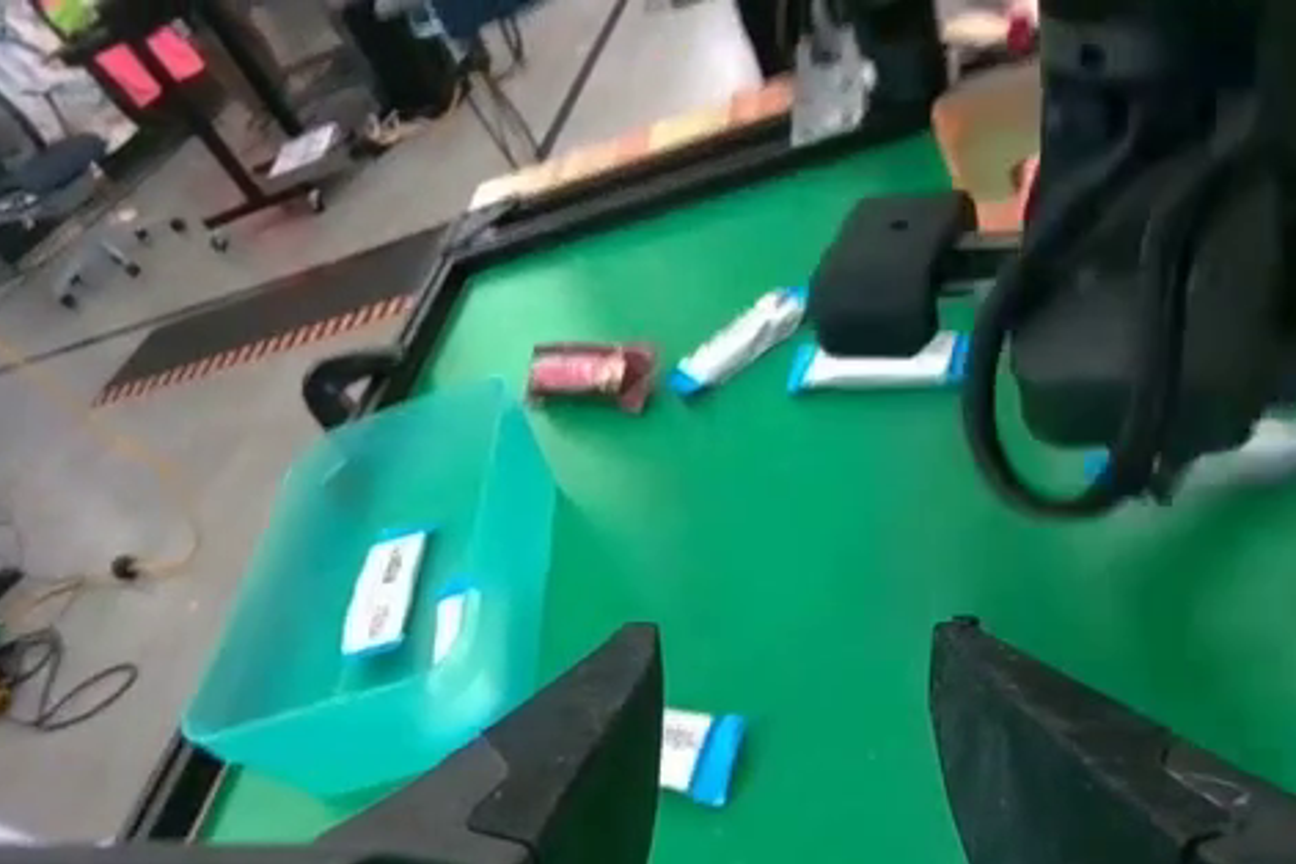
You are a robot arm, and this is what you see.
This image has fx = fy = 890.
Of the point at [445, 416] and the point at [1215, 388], the point at [1215, 388] is higher.
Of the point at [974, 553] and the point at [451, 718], the point at [974, 553] is lower.
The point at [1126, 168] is 16.6 cm above the table.
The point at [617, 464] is 0.0 cm above the table.
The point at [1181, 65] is 18.3 cm above the table.
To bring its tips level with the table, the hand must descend 19.2 cm.
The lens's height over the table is 28.2 cm.
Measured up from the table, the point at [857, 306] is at 13.3 cm.
